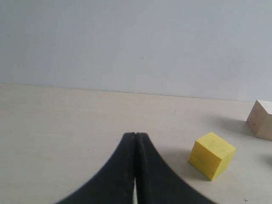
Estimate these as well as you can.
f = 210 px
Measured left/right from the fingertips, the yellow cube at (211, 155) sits 14.6 cm to the right.
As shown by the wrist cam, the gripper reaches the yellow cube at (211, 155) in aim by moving down.
